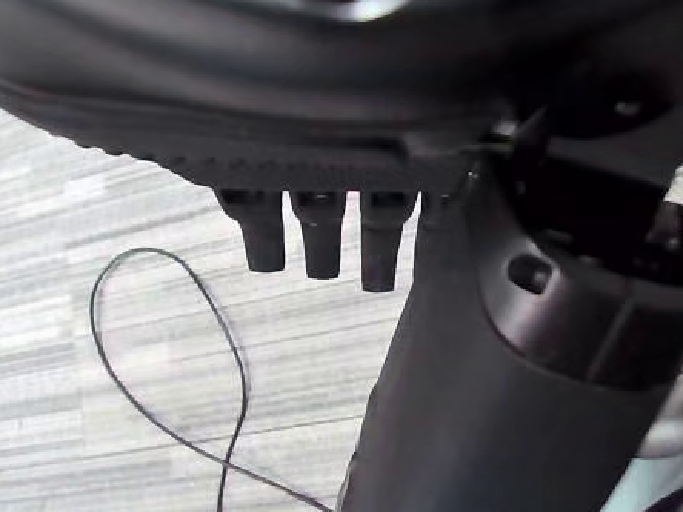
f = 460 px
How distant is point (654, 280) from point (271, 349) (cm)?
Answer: 67.7 cm
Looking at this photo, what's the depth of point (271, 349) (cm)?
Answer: 69.6 cm
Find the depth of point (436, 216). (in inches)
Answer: 2.6 in
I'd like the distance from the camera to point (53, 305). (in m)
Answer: 0.829 m
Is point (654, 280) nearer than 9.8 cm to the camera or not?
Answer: yes
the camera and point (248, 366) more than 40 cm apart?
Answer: yes
